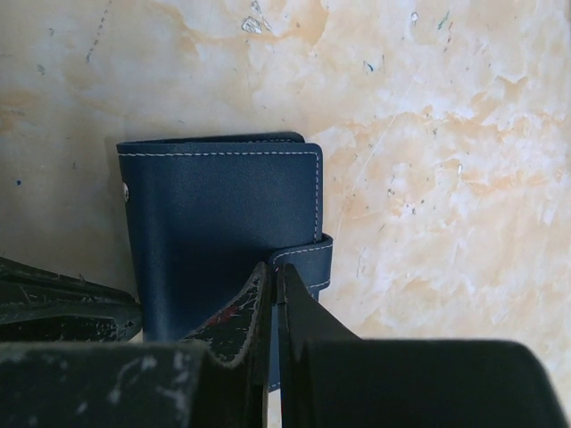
<question>If you measured from the camera, how much farther would pixel <510, 99> be than pixel <56, 102> (inches)?</question>
<answer>4.1 inches</answer>
<question>what depth is pixel <515, 78> at
In inches, please.</question>
<answer>8.9 inches</answer>
<question>Measure the straight-line distance from pixel <515, 78> to pixel <56, 102>. In inches, please.</question>
<answer>9.3 inches</answer>
<question>Could you estimate how far pixel <353, 206> is from the camera (inches)?</question>
<answer>7.4 inches</answer>
<question>nearer the camera? pixel <562, 312> or pixel <164, 321></question>
<answer>Pixel <164, 321></answer>
<question>How distant is pixel <528, 309> from pixel <562, 312> (inches)?</question>
<answer>2.1 inches</answer>
<question>Guess how far pixel <528, 309> is from the lens. In inches, please.</question>
<answer>11.1 inches</answer>
<question>How long would a straight line from pixel <510, 99> to pixel <353, 206> be (inches)?</question>
<answer>5.0 inches</answer>
